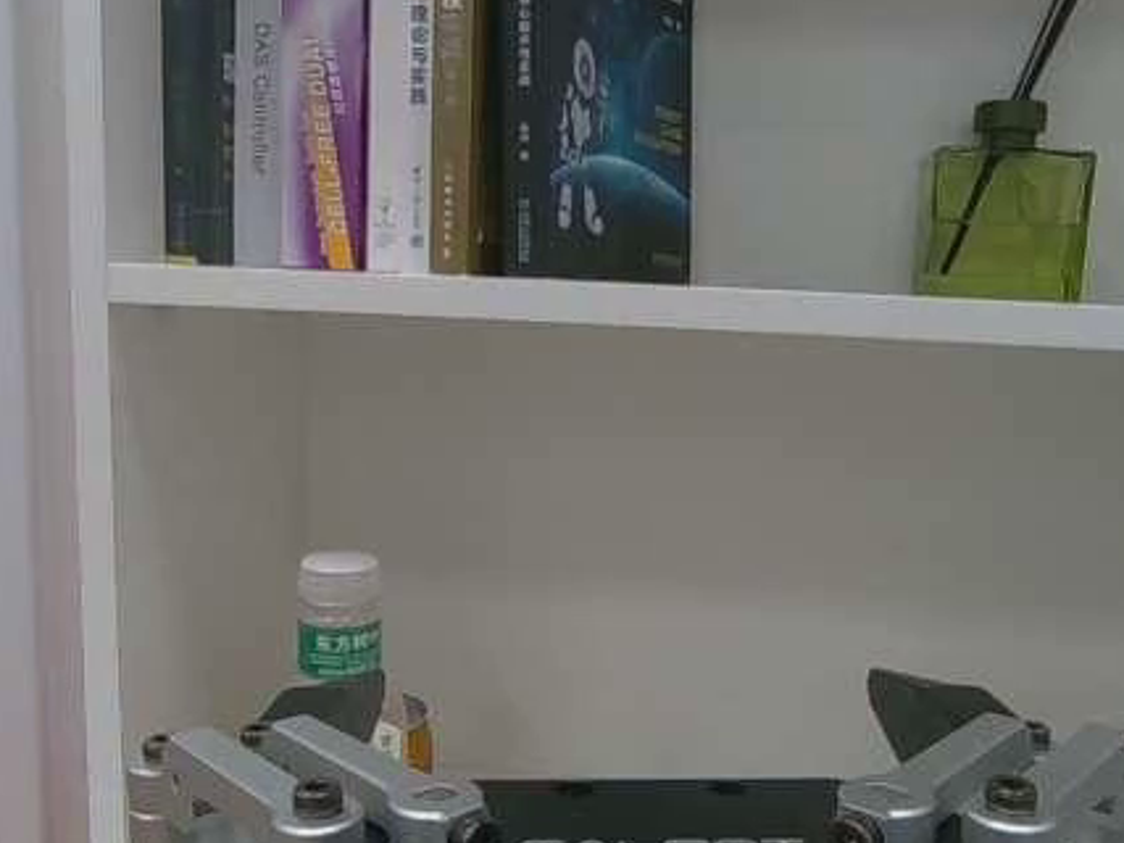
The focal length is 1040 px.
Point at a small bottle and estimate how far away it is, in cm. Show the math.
Position in the image: (1006, 225)
Opposite edges: (931, 192), (1090, 209)
Apparent size = √((1090 − 931)² + (209 − 192)²) = 160 px
Real size ≈ 8.8 cm
Depth = focal length × real size / apparent size = 1040 × 8.8 / 160 = 57.2 cm
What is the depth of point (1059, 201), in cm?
57.9
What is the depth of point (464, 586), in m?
0.694
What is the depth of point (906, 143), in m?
0.618
